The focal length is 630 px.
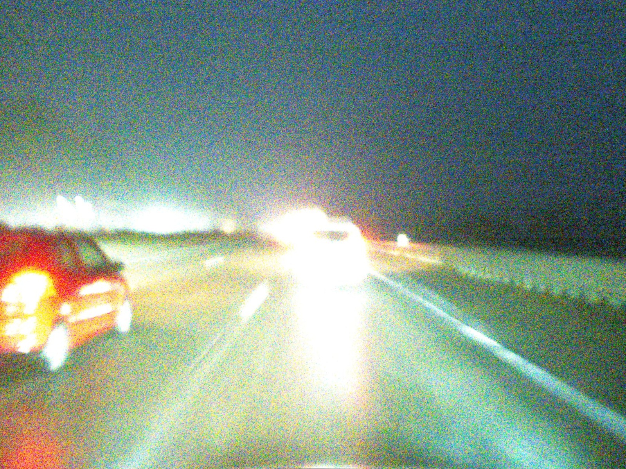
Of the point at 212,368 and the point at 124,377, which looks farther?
the point at 212,368

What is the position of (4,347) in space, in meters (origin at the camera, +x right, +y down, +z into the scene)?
(-2.65, 0.93, 5.45)

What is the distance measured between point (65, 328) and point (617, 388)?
5.85 m

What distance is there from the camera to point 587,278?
13.7 meters

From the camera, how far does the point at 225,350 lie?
8259 millimetres

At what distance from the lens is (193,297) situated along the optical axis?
15099 millimetres

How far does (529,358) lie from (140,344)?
5.15m

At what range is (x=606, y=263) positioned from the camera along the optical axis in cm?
1292

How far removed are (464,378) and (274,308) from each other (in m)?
6.73

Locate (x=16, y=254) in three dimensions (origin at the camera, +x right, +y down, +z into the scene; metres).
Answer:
(-2.81, 0.18, 5.99)

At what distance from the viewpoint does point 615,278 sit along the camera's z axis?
12350 millimetres

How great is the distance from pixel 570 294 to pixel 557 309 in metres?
1.11

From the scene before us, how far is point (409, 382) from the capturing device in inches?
264

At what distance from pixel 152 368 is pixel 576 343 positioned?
20.0 ft

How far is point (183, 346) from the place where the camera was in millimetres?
8652

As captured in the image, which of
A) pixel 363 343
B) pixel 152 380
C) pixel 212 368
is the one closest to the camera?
pixel 152 380

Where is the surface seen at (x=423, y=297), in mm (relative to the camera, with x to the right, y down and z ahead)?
(2704, 1471, 15527)

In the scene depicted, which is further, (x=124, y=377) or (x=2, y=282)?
(x=124, y=377)

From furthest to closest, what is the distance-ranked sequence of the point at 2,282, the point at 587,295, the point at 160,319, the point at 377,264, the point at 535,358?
the point at 377,264 > the point at 587,295 > the point at 160,319 > the point at 535,358 > the point at 2,282

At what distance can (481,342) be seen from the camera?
30.3ft

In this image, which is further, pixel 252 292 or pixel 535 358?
pixel 252 292

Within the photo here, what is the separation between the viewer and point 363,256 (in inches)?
626

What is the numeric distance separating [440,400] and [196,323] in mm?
5469
